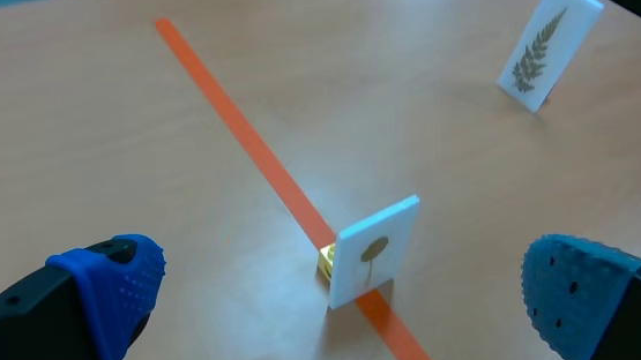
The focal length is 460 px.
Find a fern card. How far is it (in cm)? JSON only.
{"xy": [566, 14], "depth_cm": 40.8}
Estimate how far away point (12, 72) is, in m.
0.436
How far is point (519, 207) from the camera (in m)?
0.388
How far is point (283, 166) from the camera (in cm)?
39.2
